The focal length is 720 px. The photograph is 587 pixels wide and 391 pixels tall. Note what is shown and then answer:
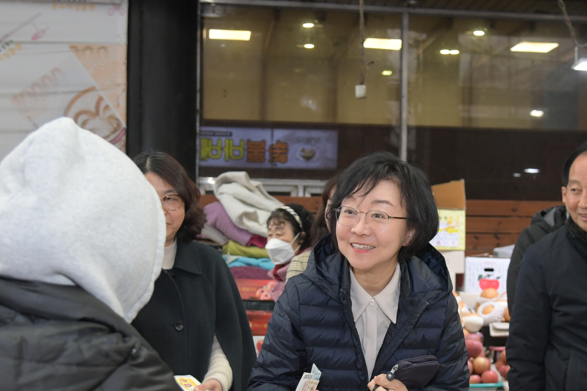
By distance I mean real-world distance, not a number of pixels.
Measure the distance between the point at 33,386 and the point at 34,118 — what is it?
259 inches

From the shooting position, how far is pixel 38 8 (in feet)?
23.2

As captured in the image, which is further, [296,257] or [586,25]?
[586,25]

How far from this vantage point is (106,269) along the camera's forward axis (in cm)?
103

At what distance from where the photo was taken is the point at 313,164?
300 inches

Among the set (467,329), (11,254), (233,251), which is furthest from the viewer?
(233,251)

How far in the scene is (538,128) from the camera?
7.80 m

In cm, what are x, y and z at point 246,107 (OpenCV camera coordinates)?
(-48, -90, 764)

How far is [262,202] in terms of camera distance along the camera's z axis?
20.8ft

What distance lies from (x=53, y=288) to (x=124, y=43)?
254 inches

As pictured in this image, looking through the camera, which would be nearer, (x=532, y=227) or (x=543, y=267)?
(x=543, y=267)

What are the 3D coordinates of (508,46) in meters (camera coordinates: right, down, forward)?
(2.36, -1.63, 7.83)

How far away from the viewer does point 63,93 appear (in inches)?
279

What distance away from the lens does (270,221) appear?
530cm

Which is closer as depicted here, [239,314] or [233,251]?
[239,314]

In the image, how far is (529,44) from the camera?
7832 millimetres

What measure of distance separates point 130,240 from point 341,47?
6.96 meters

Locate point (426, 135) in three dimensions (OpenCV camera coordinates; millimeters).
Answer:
(1437, -645, 7743)

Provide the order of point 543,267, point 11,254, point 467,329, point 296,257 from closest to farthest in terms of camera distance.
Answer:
point 11,254 < point 543,267 < point 296,257 < point 467,329

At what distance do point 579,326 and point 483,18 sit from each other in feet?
18.9

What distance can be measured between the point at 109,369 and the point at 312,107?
6914 mm

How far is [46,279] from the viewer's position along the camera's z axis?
1.00 meters

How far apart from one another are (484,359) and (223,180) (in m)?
3.08
